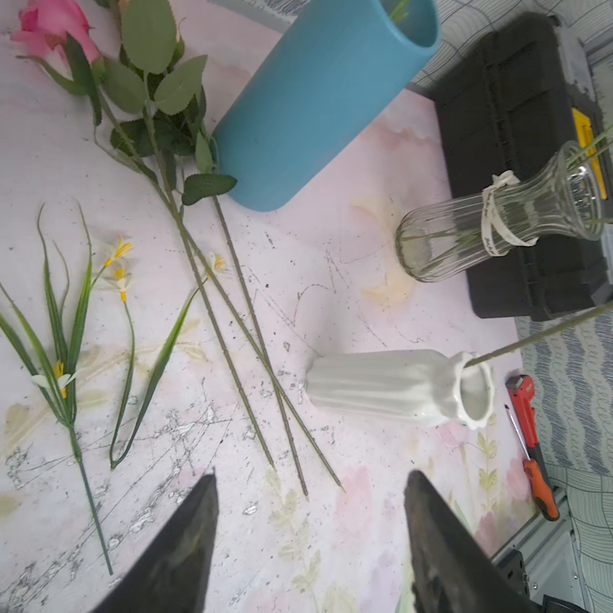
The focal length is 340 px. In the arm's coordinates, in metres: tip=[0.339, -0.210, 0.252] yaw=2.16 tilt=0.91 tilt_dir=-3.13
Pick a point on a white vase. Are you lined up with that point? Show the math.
White vase: at (416, 386)
Spot straight below the gripper: (146, 428)
Offset right in the picture ≈ 0.156 m
Offset up in the picture ≈ 0.029 m
Picture right, in the arm's axes = (cos(yaw), sin(yaw)) = (cos(2.16), sin(2.16)) = (-0.556, 0.831)
Picture up, in the arm's axes = (-sin(yaw), cos(yaw)) = (-0.831, -0.556)
Move = offset right · picture right + offset up · picture up = 0.156 · (-0.556, 0.831) + 0.029 · (-0.831, -0.556) = (-0.111, 0.114) m
Goal = tip + move = (0.339, -0.210) + (-0.111, 0.114) = (0.228, -0.096) m
Distance to move = √((-0.111)² + 0.114²) = 0.159 m
Lined up (within 0.02 m)? 0.159 ≥ 0.02, so no
